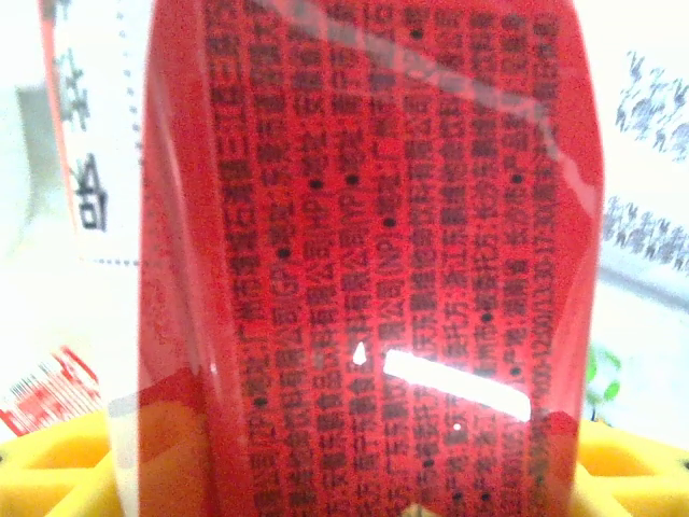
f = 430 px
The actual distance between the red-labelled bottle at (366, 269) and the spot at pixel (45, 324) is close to 32.8 centimeters.
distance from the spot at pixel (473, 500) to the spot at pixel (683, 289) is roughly 80.5 centimeters
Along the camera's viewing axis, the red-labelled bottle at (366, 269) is 5.4 centimeters out.
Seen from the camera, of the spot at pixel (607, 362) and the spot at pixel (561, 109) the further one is the spot at pixel (607, 362).
